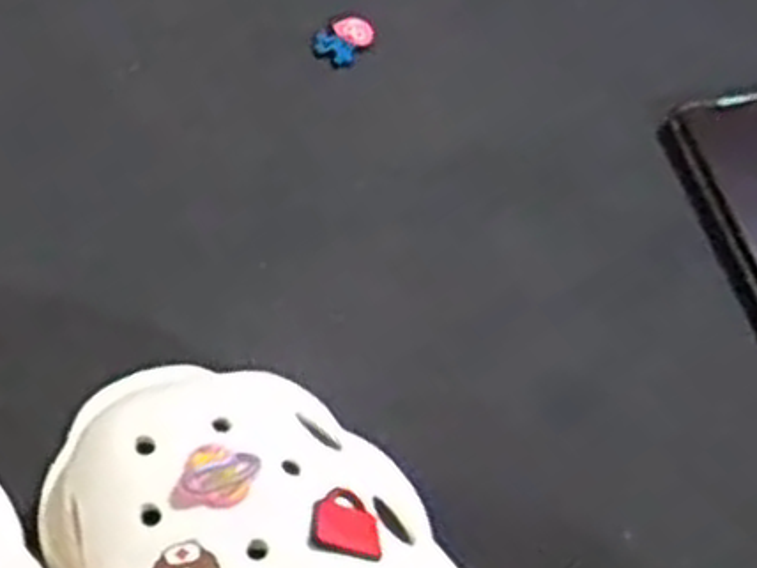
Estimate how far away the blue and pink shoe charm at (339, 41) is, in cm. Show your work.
Edges: (322, 59), (366, 18)
Physical span ≈ 2.7 cm
Apparent span = √((366 − 322)² + (59 − 18)²) = 60 px
Focal length ≈ 1210 px
Depth = focal length × physical span ÷ apparent span = 1210 × 2.7 ÷ 60 = 54.5 cm
